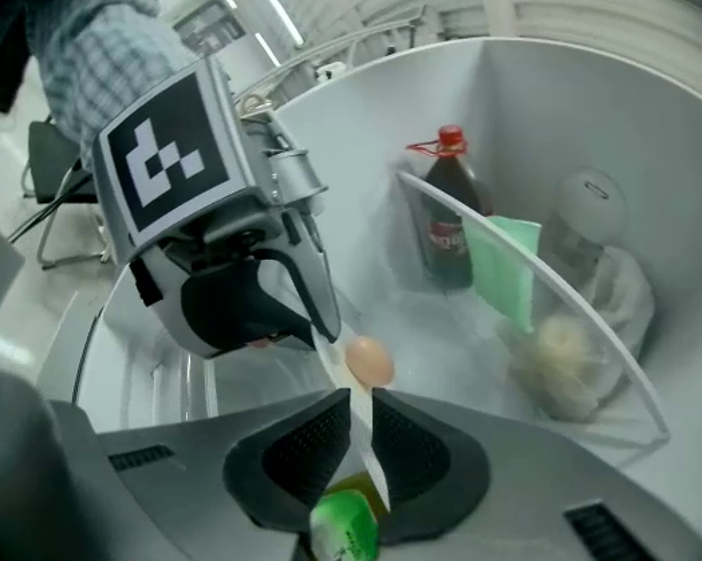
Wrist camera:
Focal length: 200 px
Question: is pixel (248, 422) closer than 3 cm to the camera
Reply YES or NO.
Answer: NO.

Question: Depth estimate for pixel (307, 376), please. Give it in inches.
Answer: ~18.3 in.

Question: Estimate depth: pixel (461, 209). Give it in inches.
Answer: ~7.8 in.

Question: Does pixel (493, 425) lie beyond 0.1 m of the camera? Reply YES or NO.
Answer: NO.

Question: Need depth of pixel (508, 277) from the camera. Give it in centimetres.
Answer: ~18.9 cm.

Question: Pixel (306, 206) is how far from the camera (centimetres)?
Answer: ~14.9 cm.

